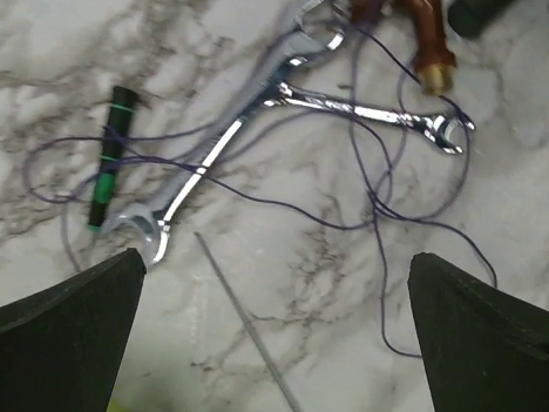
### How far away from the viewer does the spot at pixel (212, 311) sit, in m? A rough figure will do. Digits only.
0.31

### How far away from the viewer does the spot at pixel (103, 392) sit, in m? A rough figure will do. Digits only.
0.12

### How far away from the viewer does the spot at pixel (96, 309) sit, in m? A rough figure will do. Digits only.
0.12

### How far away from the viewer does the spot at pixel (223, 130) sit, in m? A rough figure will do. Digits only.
0.32

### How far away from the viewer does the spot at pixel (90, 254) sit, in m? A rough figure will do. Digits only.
0.32

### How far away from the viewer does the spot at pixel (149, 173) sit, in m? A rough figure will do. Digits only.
0.32

